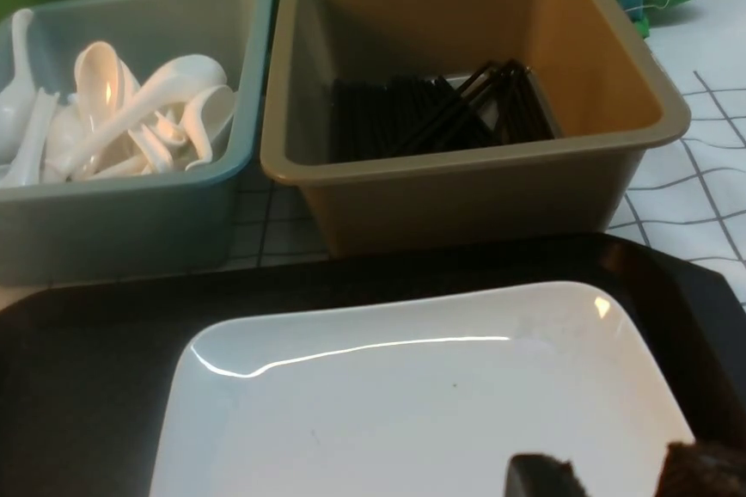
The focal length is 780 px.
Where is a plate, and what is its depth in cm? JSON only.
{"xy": [354, 414], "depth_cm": 41.5}
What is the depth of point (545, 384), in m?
0.41
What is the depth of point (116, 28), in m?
0.69
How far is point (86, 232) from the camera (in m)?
0.49
